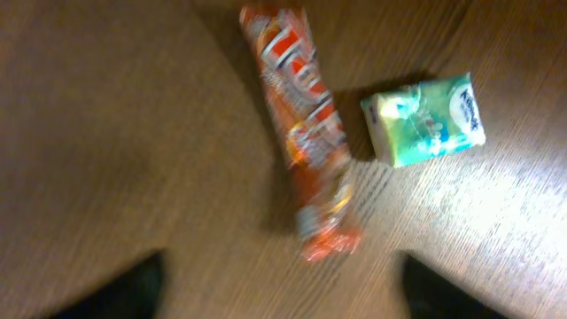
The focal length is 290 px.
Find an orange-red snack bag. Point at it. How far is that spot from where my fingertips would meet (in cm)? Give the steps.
Where the fingertips would meet: at (280, 263), depth ≈ 9.5 cm
Orange-red snack bag: at (307, 124), depth ≈ 18.8 cm
Ahead = object depth − fingertip depth = 18.8 − 9.5 = 9.3 cm
Right of the fingertips ≈ 1.8 cm
Down from the fingertips ≈ -5.7 cm
Distance = √(ahead² + right² + down²) = √(9.3² + 1.8² + (-5.7)²) = 11.1 cm
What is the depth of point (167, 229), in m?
0.212
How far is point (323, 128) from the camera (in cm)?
18.9
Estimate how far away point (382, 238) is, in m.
0.231
